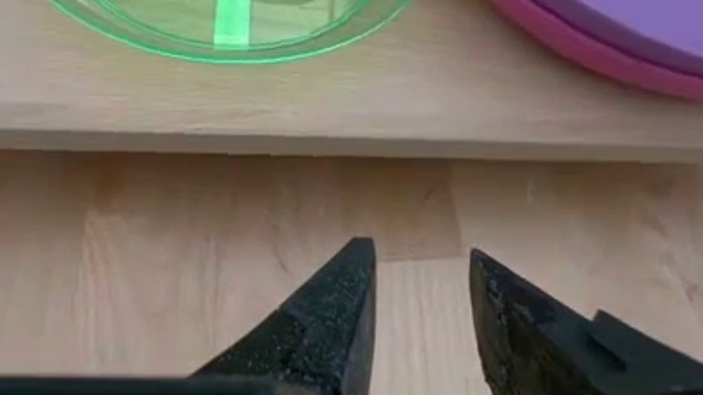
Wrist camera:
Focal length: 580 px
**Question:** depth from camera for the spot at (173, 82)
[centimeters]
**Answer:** 18.6 cm from the camera.

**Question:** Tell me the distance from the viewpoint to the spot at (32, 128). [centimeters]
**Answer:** Close to 17.0 cm.

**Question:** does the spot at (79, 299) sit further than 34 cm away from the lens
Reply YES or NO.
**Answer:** NO.

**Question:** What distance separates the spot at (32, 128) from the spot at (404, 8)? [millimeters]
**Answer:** It's about 136 mm.

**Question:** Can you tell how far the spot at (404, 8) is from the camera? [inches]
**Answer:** Somewhere near 8.7 in.

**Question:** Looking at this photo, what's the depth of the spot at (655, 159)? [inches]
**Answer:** Approximately 8.4 in.

